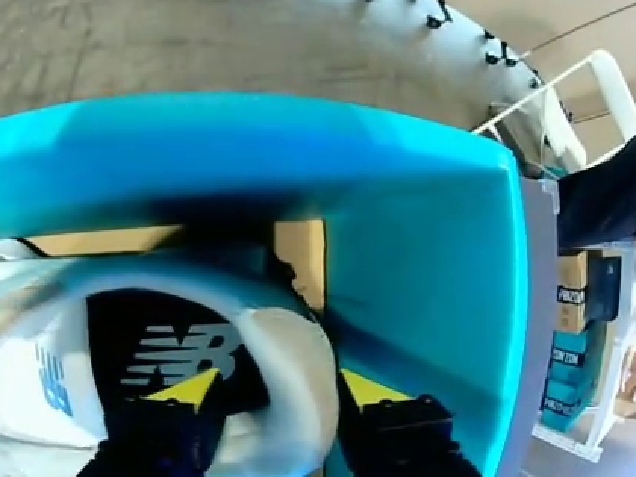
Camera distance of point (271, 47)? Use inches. Its depth is about 39.8 in.
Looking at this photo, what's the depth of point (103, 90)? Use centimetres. 79.8 cm.
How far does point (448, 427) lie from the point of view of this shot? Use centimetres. Approximately 7.3 cm.
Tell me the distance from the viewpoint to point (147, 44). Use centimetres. About 85.3 cm.
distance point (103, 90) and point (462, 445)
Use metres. About 1.180 m apart.
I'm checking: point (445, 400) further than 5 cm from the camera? Yes.
